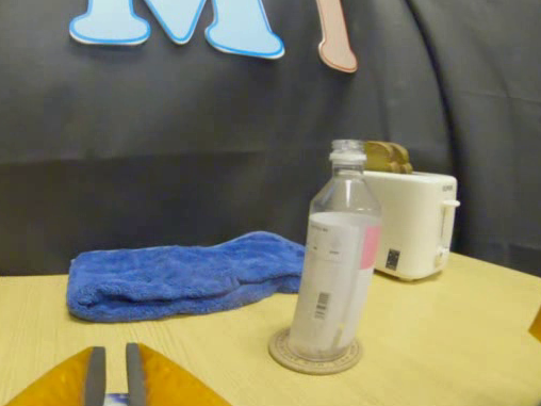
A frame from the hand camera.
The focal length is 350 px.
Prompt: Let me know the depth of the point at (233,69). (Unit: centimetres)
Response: Roughly 56.7 cm

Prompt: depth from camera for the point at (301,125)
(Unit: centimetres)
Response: Roughly 66.6 cm

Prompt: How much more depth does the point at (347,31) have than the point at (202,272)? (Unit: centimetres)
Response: Roughly 25.5 cm

